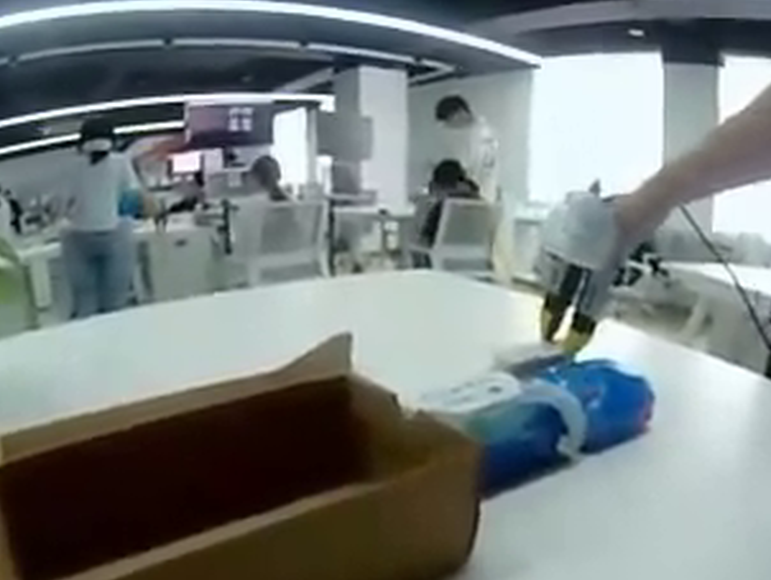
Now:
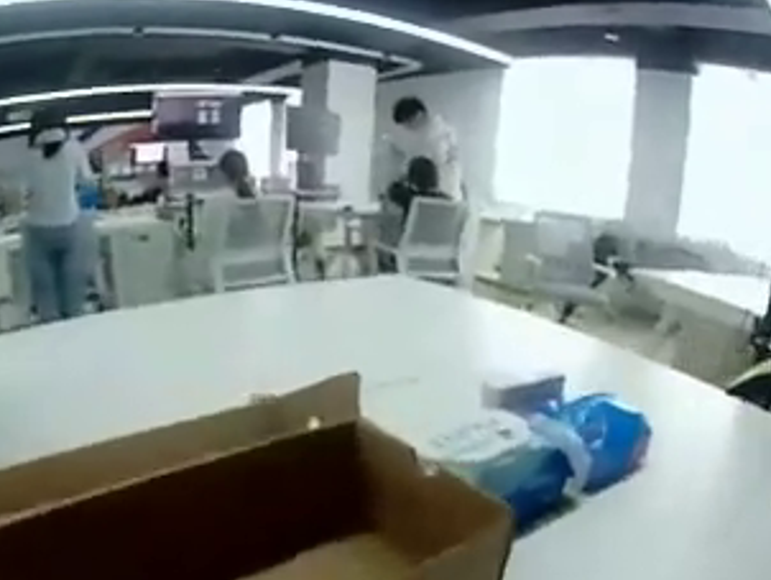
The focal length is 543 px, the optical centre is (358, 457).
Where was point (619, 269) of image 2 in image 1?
[653, 265]
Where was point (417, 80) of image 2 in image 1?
[449, 83]
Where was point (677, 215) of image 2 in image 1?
[711, 209]
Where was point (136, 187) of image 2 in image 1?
[174, 197]
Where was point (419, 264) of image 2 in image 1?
[454, 264]
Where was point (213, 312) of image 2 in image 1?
[241, 305]
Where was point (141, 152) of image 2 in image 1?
[178, 162]
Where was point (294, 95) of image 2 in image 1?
[327, 102]
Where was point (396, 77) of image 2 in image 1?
[428, 81]
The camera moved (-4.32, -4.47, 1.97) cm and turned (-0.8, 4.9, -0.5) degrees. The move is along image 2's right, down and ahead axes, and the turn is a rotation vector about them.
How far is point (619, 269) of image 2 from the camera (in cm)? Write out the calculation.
In image 1: (653, 265)
Lens distortion: too large to triangulate
Estimated depth: about 360.6 cm
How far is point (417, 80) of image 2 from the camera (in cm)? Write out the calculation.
In image 1: (449, 83)
Lens distortion: too large to triangulate
Estimated depth: about 569.2 cm
